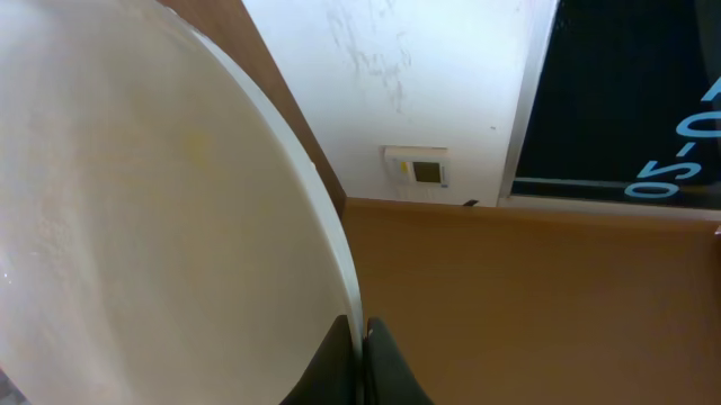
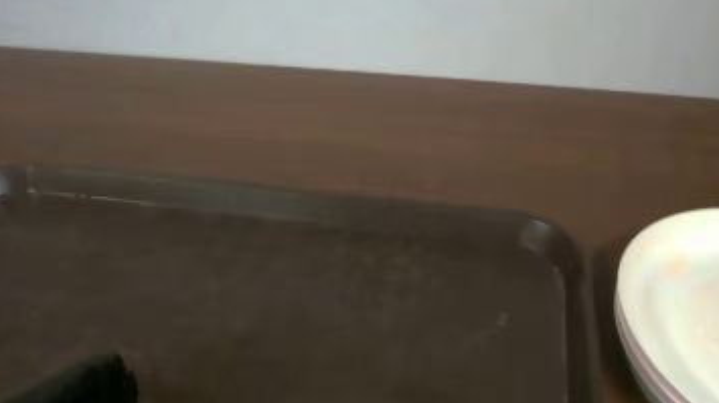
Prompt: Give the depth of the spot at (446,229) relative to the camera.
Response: The camera sees the spot at (446,229) at a depth of 41.3 cm.

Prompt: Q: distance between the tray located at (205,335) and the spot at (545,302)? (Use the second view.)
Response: The distance separating the tray located at (205,335) and the spot at (545,302) is roughly 18.1 cm.

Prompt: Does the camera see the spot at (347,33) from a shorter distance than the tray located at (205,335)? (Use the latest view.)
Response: No

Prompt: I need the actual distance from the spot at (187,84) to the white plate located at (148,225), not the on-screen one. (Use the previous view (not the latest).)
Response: The distance from the spot at (187,84) to the white plate located at (148,225) is 4.8 cm.

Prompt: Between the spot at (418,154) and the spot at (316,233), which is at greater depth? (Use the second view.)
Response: Comparing the spot at (316,233) and the spot at (418,154), the more distant object is the spot at (418,154).

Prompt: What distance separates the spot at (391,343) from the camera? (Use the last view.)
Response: The camera sees the spot at (391,343) at a depth of 34.1 cm.

